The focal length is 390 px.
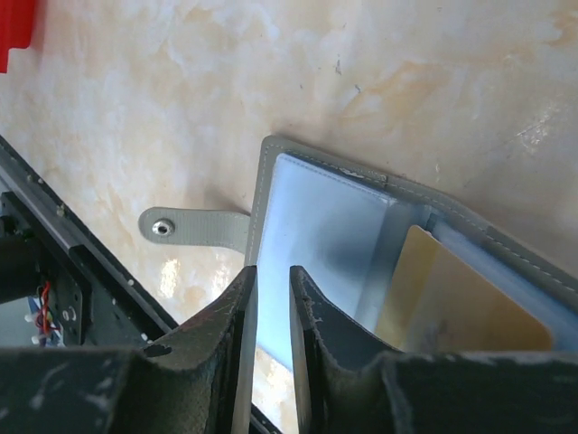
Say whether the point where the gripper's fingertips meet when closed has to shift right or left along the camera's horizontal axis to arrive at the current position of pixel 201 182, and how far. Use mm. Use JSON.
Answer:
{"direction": "left", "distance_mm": 41}

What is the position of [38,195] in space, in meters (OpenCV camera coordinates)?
(-0.250, -0.021, 0.382)

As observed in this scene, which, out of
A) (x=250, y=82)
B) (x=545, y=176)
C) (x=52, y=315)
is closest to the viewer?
(x=545, y=176)

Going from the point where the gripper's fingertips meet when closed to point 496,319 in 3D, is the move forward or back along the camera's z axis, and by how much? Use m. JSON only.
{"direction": "back", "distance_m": 0.051}

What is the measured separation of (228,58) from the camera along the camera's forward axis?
18.0 centimetres

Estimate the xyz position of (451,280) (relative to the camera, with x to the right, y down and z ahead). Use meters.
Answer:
(0.045, 0.018, 0.109)

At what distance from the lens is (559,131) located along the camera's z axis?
0.348ft

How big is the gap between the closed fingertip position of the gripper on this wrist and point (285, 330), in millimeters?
37

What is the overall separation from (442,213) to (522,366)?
96mm

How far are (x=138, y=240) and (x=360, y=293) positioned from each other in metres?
0.180

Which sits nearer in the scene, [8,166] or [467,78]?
[467,78]

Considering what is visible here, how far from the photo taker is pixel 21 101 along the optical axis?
36.1 centimetres

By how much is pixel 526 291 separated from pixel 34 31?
0.384m

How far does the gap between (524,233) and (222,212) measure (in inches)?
4.95

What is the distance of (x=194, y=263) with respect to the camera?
8.94 inches

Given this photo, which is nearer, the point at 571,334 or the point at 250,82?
the point at 571,334

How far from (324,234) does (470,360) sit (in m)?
0.114

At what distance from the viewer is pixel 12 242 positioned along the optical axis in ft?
1.178

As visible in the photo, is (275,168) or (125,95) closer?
(275,168)

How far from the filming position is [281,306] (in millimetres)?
171

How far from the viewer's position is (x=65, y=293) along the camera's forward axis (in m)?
0.346

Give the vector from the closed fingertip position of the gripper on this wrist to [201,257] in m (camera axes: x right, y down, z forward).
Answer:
(-0.044, 0.001, 0.073)

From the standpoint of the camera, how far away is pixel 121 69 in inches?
9.47

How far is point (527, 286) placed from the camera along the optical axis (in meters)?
0.097

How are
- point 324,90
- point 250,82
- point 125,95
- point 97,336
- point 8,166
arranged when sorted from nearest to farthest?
1. point 324,90
2. point 250,82
3. point 125,95
4. point 97,336
5. point 8,166

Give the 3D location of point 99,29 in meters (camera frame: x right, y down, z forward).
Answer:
(-0.122, -0.121, 0.249)

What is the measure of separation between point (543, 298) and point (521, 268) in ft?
0.034
